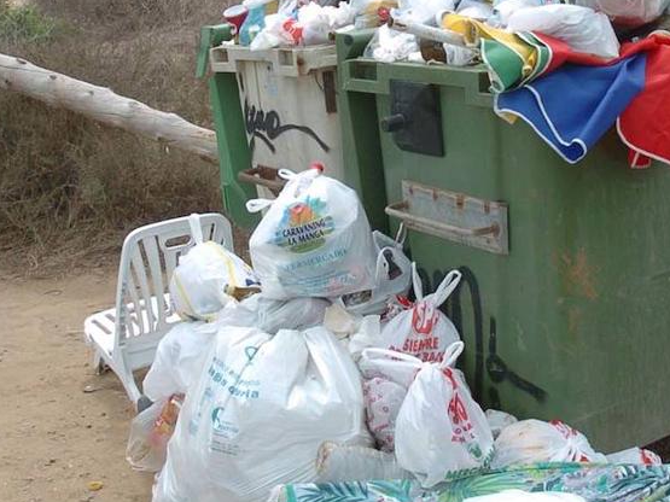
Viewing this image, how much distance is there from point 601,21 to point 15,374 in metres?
2.88

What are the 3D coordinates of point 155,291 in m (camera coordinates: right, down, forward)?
(-0.67, 0.15, 4.24)

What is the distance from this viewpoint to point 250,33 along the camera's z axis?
379 cm

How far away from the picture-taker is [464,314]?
120 inches

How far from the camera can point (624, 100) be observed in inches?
98.9

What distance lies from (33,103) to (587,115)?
4.24 m

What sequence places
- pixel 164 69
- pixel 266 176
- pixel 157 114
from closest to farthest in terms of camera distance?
1. pixel 266 176
2. pixel 157 114
3. pixel 164 69

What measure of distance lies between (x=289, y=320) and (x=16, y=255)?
310 centimetres

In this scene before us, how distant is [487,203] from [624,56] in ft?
1.74

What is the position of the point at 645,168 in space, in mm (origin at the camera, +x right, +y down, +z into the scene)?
(815, -216, 2763)

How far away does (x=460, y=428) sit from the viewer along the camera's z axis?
2.73 meters

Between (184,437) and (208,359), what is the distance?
22 cm

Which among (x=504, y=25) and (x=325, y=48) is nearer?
(x=504, y=25)

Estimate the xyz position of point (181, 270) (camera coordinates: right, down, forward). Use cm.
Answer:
(-51, 6, 376)

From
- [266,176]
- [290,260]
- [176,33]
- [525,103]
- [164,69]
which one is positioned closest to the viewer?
[525,103]

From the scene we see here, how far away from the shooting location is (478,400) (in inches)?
121

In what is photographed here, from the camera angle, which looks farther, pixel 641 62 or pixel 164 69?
pixel 164 69

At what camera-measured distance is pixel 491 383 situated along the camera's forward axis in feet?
9.89

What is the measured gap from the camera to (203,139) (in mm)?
4955

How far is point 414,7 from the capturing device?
10.7 ft

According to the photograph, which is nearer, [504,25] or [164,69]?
[504,25]

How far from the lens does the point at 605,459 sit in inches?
108

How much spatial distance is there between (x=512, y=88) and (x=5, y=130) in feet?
13.9
